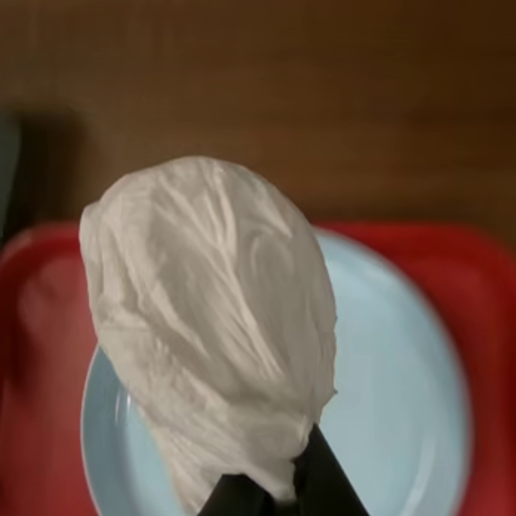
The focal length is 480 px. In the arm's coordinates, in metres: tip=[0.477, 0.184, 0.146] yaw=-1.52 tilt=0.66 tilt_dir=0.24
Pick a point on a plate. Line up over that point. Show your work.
Plate: at (398, 415)
Where the gripper would land: (324, 401)
Offset right in the image ≈ 0.033 m
Offset up in the image ≈ -0.006 m
Image right, in the arm's axes = (cos(yaw), sin(yaw)) = (cos(-1.52), sin(-1.52)) = (0.051, -0.999)
Image up, in the arm's axes = (-sin(yaw), cos(yaw)) = (0.999, 0.051)
Move = offset right * image right + offset up * image up = 0.033 * (0.051, -0.999) + (-0.006) * (0.999, 0.051) = (-0.004, -0.033) m
Goal = tip + move = (0.477, 0.184) + (-0.004, -0.033) = (0.473, 0.151) m
Length of the move = sqrt((-0.004)^2 + (-0.033)^2) = 0.033 m
Lined up before the move (within 0.02 m)? 0.033 >= 0.02, so no
